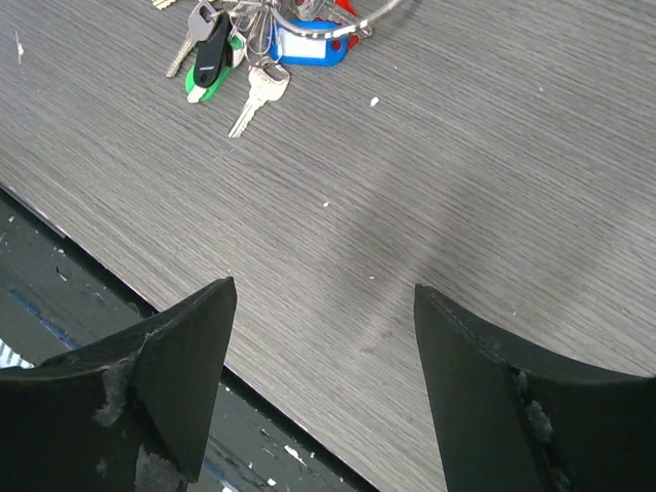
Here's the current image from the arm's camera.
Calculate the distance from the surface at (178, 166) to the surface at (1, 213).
Around 7 inches.
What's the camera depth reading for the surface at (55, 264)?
Somewhere near 12 inches.
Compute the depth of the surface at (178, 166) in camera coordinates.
About 10 inches.
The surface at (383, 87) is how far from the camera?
It's about 8 inches away.
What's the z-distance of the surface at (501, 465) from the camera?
Roughly 3 inches from the viewpoint.
